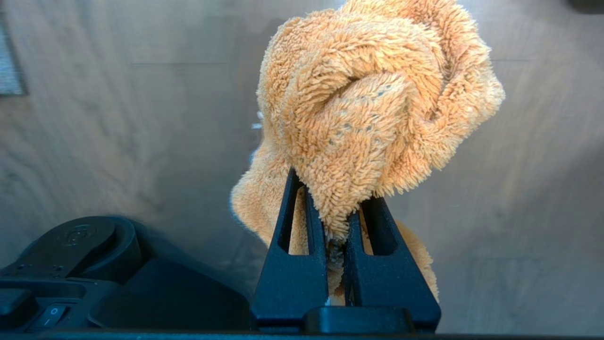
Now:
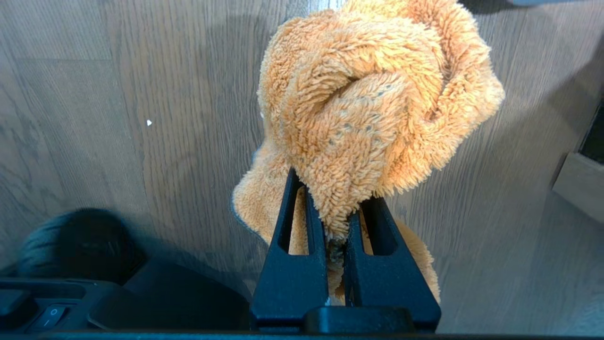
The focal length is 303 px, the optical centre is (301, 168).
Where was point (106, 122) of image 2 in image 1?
[213, 125]
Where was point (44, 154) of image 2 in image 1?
[145, 158]
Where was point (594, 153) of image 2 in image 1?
out of view
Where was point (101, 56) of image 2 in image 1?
[217, 59]
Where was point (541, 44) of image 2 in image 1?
out of view
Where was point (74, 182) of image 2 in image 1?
[171, 186]
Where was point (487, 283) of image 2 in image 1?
[576, 282]
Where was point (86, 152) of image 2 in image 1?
[187, 156]
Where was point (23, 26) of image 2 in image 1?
[144, 30]
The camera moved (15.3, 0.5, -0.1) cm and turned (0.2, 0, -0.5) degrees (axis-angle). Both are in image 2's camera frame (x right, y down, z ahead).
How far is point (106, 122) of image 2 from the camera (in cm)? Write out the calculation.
In image 1: (213, 125)
Lens distortion: small
Without the rotation = (213, 125) rotated by (-0.2, 0, 0.5) degrees = (213, 125)
Shift in x = 213 − 106 = 107 px
Pixels from centre = 213 − 301 = -88 px
Depth = (focal length × move right − pixels from centre × move ahead) / shift = (303 × 15.3 − (-88) × (-0.1)) / 107 = (4635.9 − 8.8) / 107 = 4627.1 / 107 = 43.2 cm
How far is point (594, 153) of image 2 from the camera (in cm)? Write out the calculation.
In image 1: out of view, so can't triangulate
Depth by eye ≈ 39.4 cm
